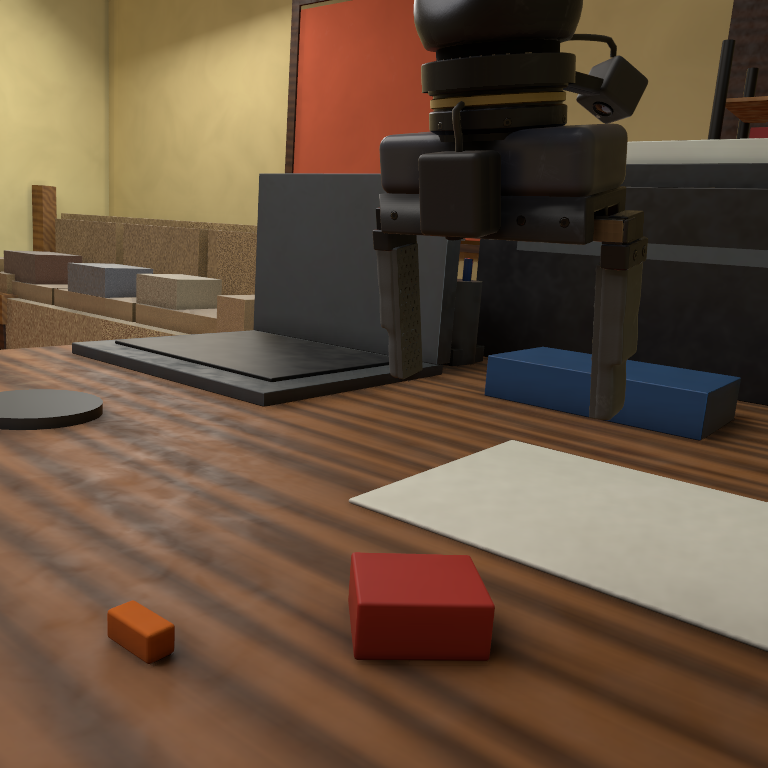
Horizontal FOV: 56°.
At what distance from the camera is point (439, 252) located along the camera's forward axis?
114.3cm

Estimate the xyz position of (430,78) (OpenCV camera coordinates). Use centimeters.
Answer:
(2.1, -13.6, 31.8)

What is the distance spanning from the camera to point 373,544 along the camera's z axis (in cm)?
50.1

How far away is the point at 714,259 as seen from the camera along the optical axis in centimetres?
114.6

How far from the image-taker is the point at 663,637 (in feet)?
1.328

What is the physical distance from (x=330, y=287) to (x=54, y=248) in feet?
14.832

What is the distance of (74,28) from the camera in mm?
5115

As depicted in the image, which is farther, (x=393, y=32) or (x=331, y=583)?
(x=393, y=32)

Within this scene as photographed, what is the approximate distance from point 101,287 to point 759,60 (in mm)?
3241

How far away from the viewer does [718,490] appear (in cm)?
66.6

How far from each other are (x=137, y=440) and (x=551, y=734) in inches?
20.02

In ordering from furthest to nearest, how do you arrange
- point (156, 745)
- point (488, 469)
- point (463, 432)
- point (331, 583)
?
point (463, 432) → point (488, 469) → point (331, 583) → point (156, 745)

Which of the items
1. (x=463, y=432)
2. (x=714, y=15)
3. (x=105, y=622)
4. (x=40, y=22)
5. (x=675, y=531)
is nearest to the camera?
(x=105, y=622)

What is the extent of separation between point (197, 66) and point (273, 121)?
0.836m

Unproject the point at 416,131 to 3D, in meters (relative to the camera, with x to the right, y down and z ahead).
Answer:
(0.167, -1.300, 3.691)

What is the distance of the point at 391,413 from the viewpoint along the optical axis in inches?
35.09

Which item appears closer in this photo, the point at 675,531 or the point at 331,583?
the point at 331,583

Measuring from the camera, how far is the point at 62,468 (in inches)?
23.94

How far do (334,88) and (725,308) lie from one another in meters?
3.328

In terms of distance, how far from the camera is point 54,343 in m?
4.098

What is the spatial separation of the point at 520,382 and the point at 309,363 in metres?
0.309

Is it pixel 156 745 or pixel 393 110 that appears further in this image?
pixel 393 110

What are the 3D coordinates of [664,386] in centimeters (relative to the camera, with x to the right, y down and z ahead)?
(34.6, 0.3, 88.3)
